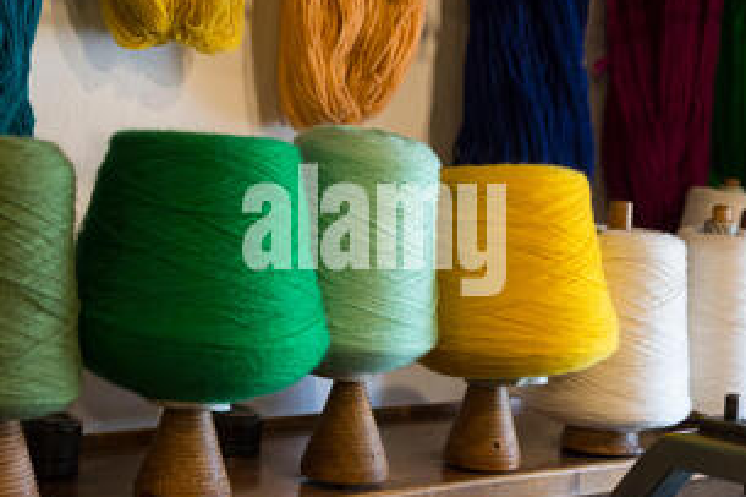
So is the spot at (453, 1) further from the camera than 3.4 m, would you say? no
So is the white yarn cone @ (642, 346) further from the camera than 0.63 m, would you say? yes
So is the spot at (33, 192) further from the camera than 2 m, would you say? no
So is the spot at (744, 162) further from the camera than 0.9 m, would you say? yes
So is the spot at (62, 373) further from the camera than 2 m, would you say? no
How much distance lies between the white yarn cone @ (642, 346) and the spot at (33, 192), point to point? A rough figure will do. 0.5 m
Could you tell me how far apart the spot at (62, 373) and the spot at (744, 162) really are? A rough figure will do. 0.8 m
